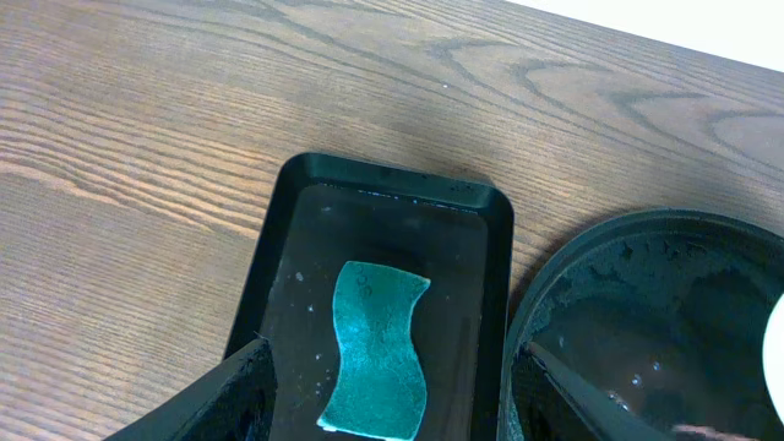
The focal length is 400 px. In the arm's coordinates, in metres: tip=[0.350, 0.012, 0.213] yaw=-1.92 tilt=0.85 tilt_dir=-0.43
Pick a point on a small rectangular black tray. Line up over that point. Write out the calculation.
Small rectangular black tray: at (305, 245)
Spot straight below the gripper: (366, 375)
Error right in the picture ≈ -0.053 m
Error up in the picture ≈ 0.099 m
Picture right, in the arm's axes = (cos(yaw), sin(yaw)) = (cos(-1.92), sin(-1.92)) = (-0.342, -0.940)
Picture up, in the arm's axes = (-sin(yaw), cos(yaw)) = (0.940, -0.342)
Move = error right × picture right + error up × picture up = -0.053 × (-0.342, -0.940) + 0.099 × (0.940, -0.342) = (0.111, 0.016) m
Target = tip + move = (0.350, 0.012) + (0.111, 0.016) = (0.461, 0.028) m
Length of the move = √(0.111² + 0.016²) = 0.112 m
Lined up to begin with (within 0.02 m)? 0.112 ≥ 0.02, so no
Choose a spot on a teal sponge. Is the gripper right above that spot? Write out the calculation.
Teal sponge: at (379, 349)
Spot straight below the gripper: (366, 375)
Error right in the picture ≈ 0.008 m
Error up in the picture ≈ 0.016 m
Picture right, in the arm's axes = (cos(yaw), sin(yaw)) = (cos(-1.92), sin(-1.92)) = (-0.342, -0.940)
Picture up, in the arm's axes = (-sin(yaw), cos(yaw)) = (0.940, -0.342)
Move = error right × picture right + error up × picture up = 0.008 × (-0.342, -0.940) + 0.016 × (0.940, -0.342) = (0.012, -0.013) m
Target = tip + move = (0.350, 0.012) + (0.012, -0.013) = (0.362, -0.001) m
Length of the move = √(0.012² + (-0.013)²) = 0.018 m
Lined up (within 0.02 m)? 0.018 < 0.02, so yes
